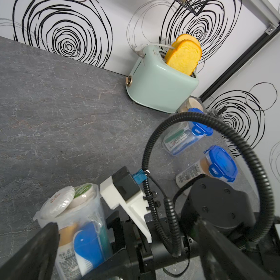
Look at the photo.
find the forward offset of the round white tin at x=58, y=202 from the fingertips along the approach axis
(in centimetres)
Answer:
7.2 centimetres.
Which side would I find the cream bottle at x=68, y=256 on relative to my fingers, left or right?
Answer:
Left.
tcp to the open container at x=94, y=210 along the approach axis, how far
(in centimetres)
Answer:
8.0 centimetres.
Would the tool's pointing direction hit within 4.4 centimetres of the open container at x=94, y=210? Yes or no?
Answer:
No.
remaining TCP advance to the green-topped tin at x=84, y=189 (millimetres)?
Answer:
95 millimetres.
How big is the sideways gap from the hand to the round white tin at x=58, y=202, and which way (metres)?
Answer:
Left: 0.078 metres.
